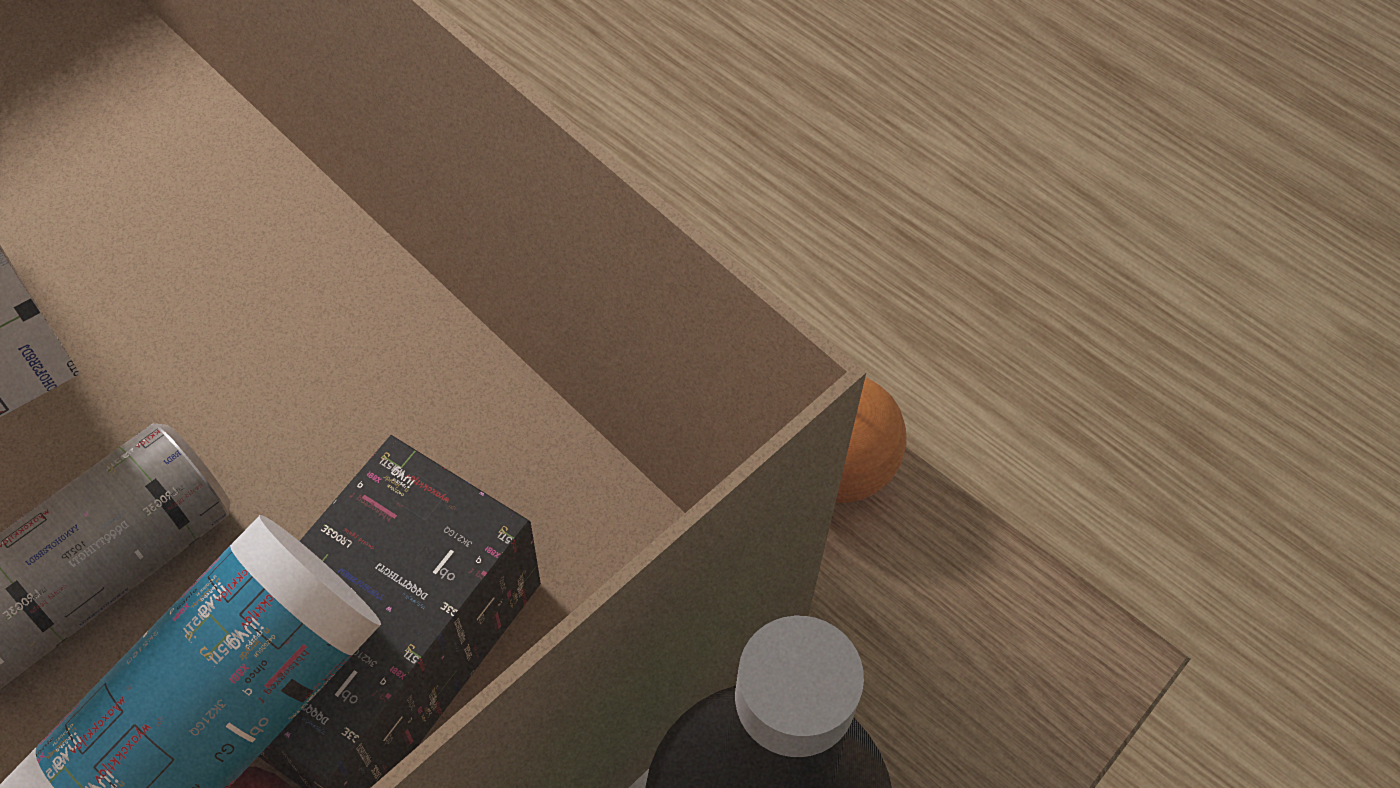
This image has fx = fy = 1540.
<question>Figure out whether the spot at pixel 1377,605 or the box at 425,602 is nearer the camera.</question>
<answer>Pretty sure it's the box at 425,602.</answer>
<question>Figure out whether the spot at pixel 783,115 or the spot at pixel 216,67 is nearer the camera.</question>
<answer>Pretty sure it's the spot at pixel 216,67.</answer>
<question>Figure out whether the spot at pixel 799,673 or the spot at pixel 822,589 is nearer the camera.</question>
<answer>Pretty sure it's the spot at pixel 799,673.</answer>
